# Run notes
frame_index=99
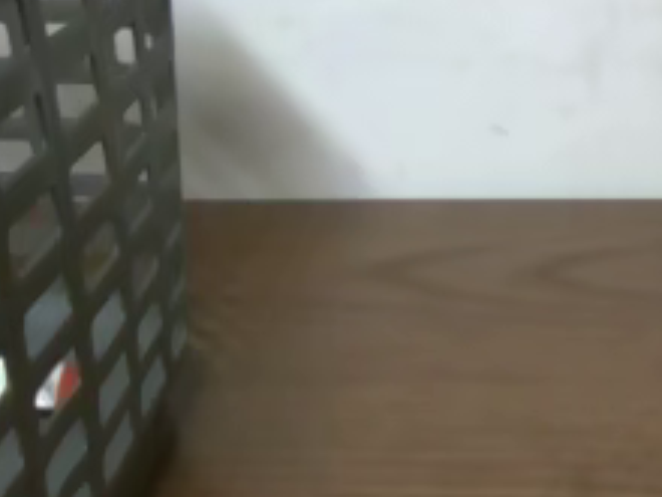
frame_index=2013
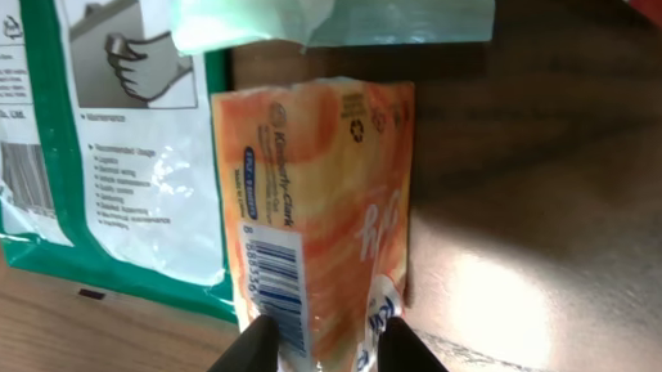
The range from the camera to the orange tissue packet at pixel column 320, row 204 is 8 centimetres.
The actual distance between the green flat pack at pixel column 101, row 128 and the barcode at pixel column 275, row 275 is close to 10 centimetres.
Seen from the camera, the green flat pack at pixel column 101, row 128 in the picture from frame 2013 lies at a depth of 14 centimetres.
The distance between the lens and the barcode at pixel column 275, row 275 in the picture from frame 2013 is 9 centimetres.
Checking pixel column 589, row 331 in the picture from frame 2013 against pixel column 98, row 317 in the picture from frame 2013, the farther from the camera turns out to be pixel column 98, row 317 in the picture from frame 2013.
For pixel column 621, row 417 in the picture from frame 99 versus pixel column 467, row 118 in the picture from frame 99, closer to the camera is pixel column 621, row 417 in the picture from frame 99.
